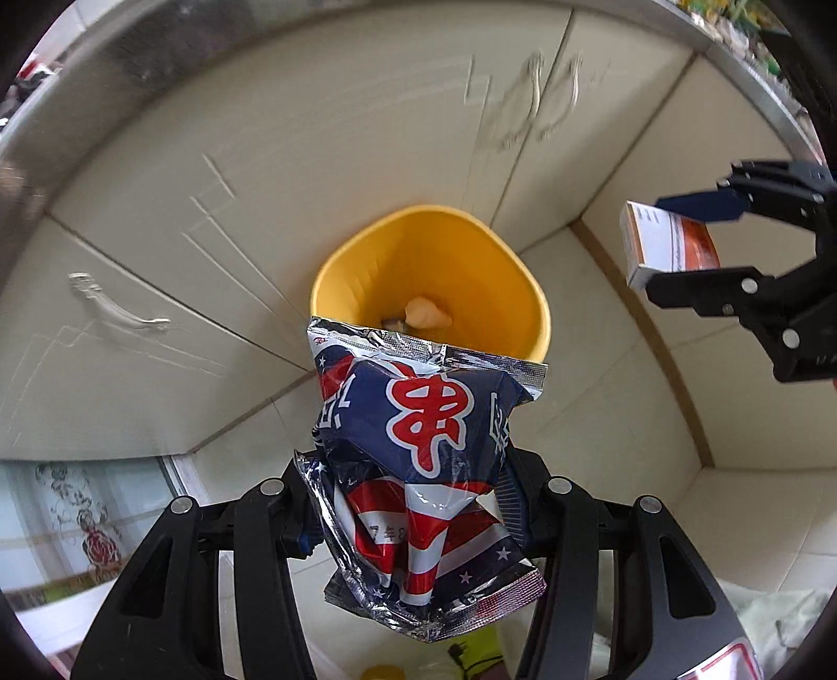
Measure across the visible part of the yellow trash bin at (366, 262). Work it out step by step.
Physical size: about 22.4 cm
Opposite edges: (333, 252), (545, 296)
Size in pixels = sqrt((545 - 333)^2 + (296 - 252)^2) = 217 px
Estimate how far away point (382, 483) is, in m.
0.068
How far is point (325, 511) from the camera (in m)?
0.066
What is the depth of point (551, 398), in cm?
78.5
